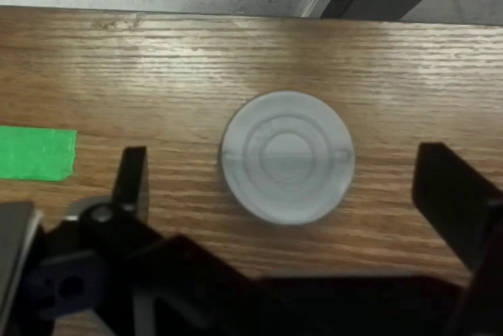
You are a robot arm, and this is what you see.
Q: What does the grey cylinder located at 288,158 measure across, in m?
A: about 0.045m
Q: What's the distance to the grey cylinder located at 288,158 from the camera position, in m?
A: about 0.164m
